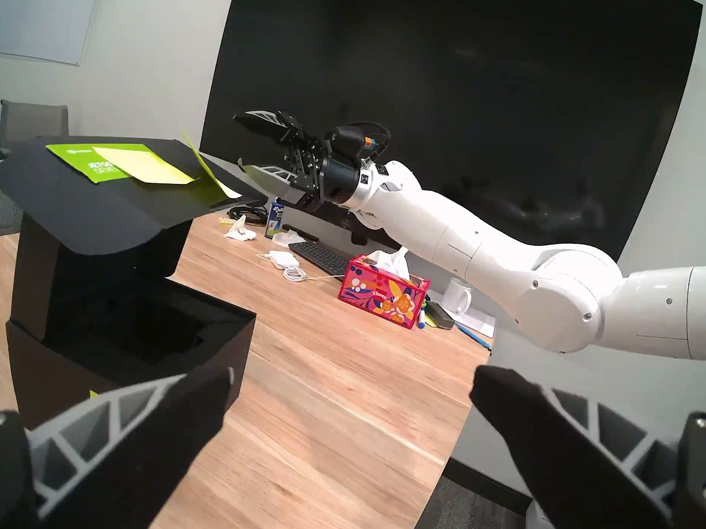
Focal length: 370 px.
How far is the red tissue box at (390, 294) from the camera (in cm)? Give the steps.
True span ≈ 23.2 cm
Endpoints: (343, 276), (421, 306)
Apparent span = √((421 - 343)² + (306 - 276)²) = 84 px
Distance from the camera = focal length · true span / apparent span = 370 · 23.2 / 84 = 102.2 cm
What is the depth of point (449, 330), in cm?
108.3
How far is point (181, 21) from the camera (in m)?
1.650
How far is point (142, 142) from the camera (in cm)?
39.2
